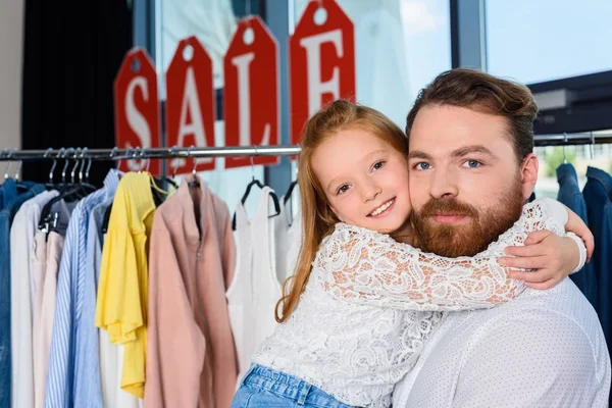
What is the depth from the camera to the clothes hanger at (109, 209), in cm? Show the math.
Opposite edges: (130, 148), (102, 233)
Real size parallel to the image plane ≈ 27.4 cm
Size in pixels = sqrt((130 - 102)^2 + (233 - 148)^2) = 89 px
Focal length ≈ 700 px
Depth = focal length * real size / size in pixels = 700 * 27.4 / 89 = 215.5 cm
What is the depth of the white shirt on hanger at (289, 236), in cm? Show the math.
Opposite edges: (297, 196), (289, 276)
Real size parallel to the image plane ≈ 25.6 cm
Size in pixels = sqrt((297 - 289)^2 + (276 - 196)^2) = 80 px
Depth = focal length * real size / size in pixels = 700 * 25.6 / 80 = 224.0 cm
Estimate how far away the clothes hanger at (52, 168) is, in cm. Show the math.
Opposite edges: (53, 148), (46, 184)
Real size parallel to the image plane ≈ 11.9 cm
Size in pixels = sqrt((53 - 46)^2 + (184 - 148)^2) = 37 px
Depth = focal length * real size / size in pixels = 700 * 11.9 / 37 = 225.1 cm
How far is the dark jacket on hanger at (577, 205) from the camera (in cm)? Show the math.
Opposite edges: (567, 162), (593, 305)
Real size parallel to the image plane ≈ 39.2 cm
Size in pixels = sqrt((593 - 567)^2 + (305 - 162)^2) = 145 px
Depth = focal length * real size / size in pixels = 700 * 39.2 / 145 = 189.2 cm
